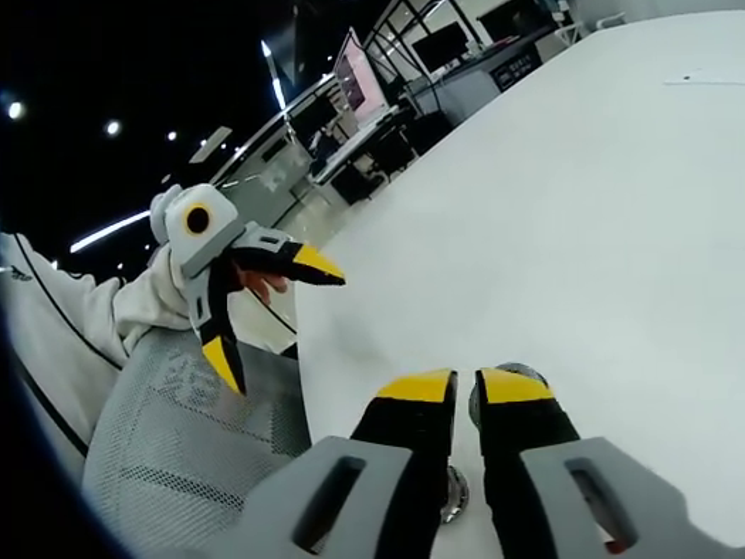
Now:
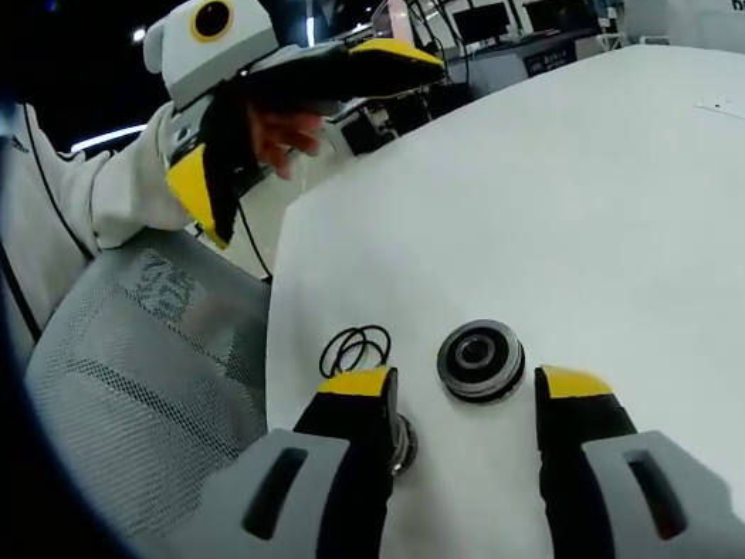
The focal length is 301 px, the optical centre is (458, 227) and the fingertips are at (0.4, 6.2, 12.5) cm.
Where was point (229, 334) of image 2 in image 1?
[265, 408]
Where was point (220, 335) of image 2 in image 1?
[257, 411]
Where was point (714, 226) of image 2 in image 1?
[705, 207]
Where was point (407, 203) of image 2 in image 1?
[410, 252]
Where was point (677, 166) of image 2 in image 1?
[658, 154]
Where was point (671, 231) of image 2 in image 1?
[664, 225]
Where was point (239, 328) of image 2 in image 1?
[274, 402]
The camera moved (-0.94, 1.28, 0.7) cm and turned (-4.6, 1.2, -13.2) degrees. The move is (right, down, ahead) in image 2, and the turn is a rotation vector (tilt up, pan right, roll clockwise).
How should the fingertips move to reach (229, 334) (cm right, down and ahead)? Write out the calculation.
Same point in image 1: (265, 408)
Lens distortion: too large to triangulate
Estimated depth ≈ 22.6 cm
Right of the camera ≈ -23.4 cm
Down from the camera ≈ 10.9 cm
From the fingertips = (right, down, depth) - fingertips = (-23.4, 10.9, 22.6) - (0.4, 6.2, 12.5) = (-23.8, 4.7, 10.1) cm
Is that point where the fingertips would close? no
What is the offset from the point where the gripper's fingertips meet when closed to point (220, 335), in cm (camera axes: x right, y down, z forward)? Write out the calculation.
Same point in image 1: (257, 411)
Lens distortion: too large to triangulate
Estimated depth ≈ 21.7 cm
Right of the camera ≈ -23.9 cm
Down from the camera ≈ 10.9 cm
From the fingertips = (right, down, depth) - fingertips = (-23.9, 10.9, 21.7) - (0.4, 6.2, 12.5) = (-24.3, 4.7, 9.2) cm
Is that point where the fingertips would close? no
